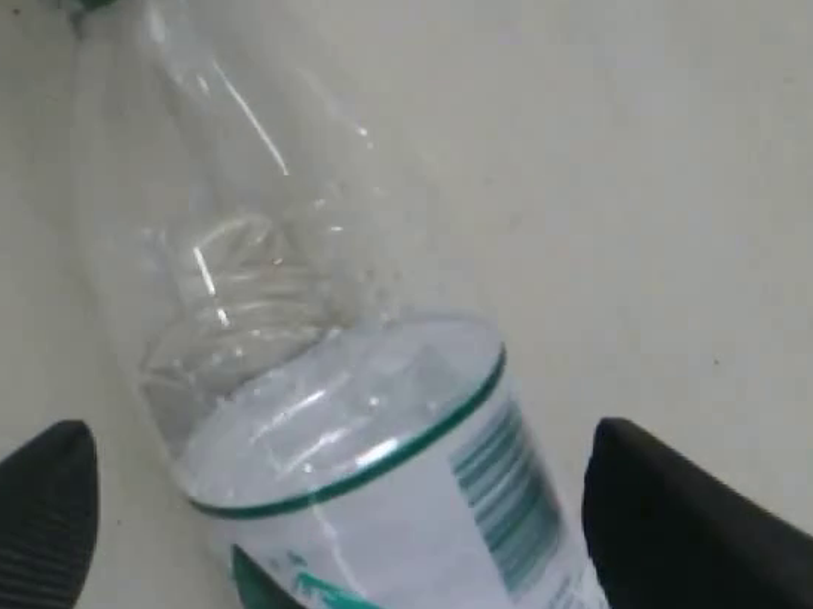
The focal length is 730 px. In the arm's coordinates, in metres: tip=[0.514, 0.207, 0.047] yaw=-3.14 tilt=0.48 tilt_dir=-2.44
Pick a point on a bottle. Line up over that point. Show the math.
Bottle: pixel (326, 394)
Spot straight below the gripper: (349, 470)
Gap right in the picture: about -0.006 m
Gap up in the picture: about 0.013 m
Picture right, in the arm's axes = (cos(yaw), sin(yaw)) = (cos(-3.14), sin(-3.14)) = (-1.000, -0.002)
Picture up, in the arm's axes = (-sin(yaw), cos(yaw)) = (0.002, -1.000)
Move = gap right * picture right + gap up * picture up = -0.006 * (-1.000, -0.002) + 0.013 * (0.002, -1.000) = (0.006, -0.013) m
Goal = tip + move = (0.514, 0.207) + (0.006, -0.013) = (0.520, 0.194) m
Length of the move = sqrt(0.006^2 + (-0.013)^2) = 0.014 m
Lined up before moving (within 0.02 m)? 0.014 < 0.02, so yes
